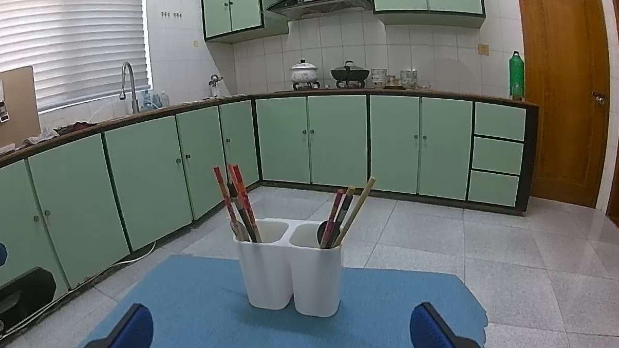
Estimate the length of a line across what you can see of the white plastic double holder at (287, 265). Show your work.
Actual size ≈ 14.1 cm
Edge pixels: (240, 264), (341, 270)
Apparent size = √((341 − 240)² + (270 − 264)²) = 101 px
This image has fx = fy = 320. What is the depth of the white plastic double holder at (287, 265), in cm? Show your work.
Depth = focal length × actual size / apparent size = 320 × 14.1 / 101 = 44.7 cm
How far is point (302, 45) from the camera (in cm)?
249.7
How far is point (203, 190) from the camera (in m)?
2.021
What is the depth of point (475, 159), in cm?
175.0
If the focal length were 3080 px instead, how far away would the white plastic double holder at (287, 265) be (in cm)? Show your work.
Depth = focal length × actual size / apparent size = 3080 × 14.1 / 101 = 430.0 cm
